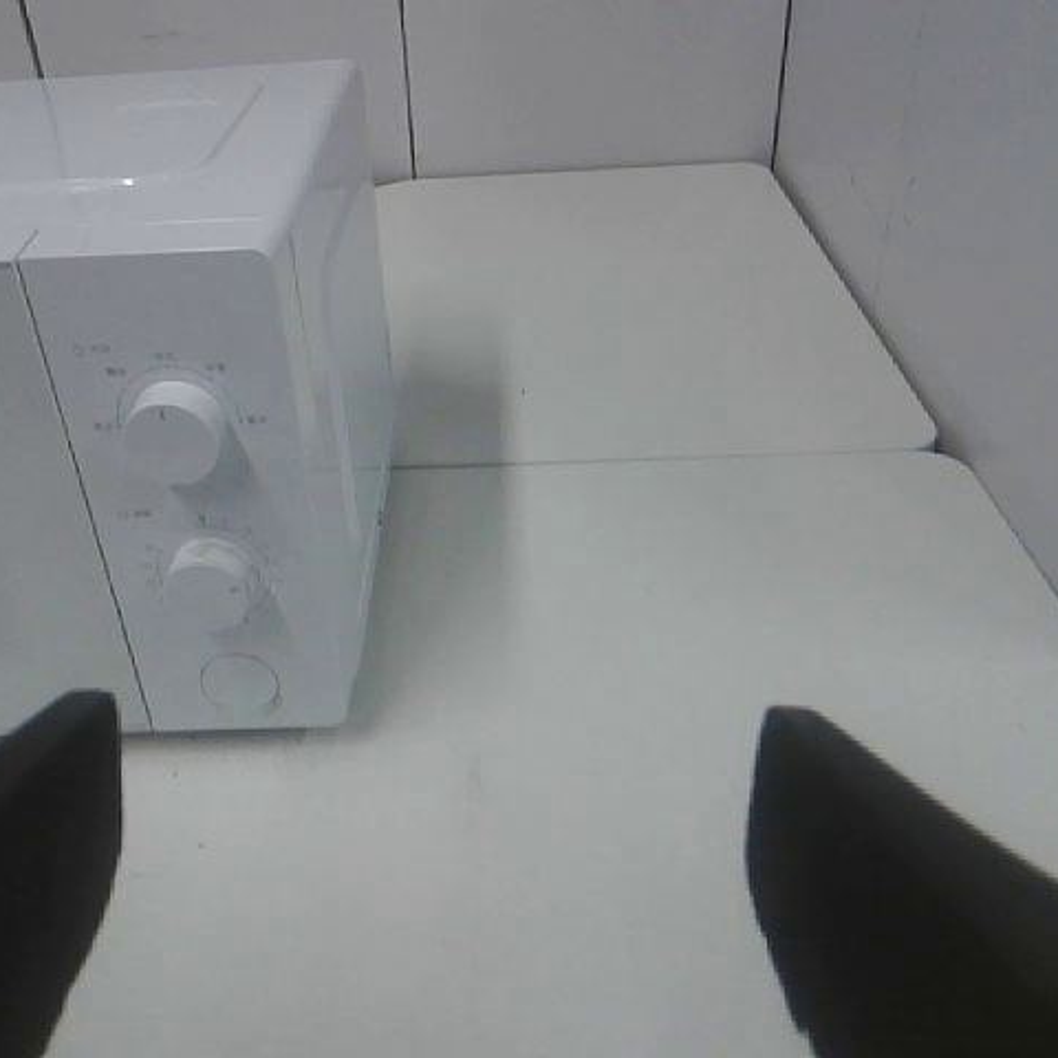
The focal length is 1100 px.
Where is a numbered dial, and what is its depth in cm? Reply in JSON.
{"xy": [177, 419], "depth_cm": 40.2}
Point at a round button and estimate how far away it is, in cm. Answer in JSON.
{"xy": [236, 682], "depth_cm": 49.5}
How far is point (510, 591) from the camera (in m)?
0.604
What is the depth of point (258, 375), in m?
0.409
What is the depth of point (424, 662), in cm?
56.2
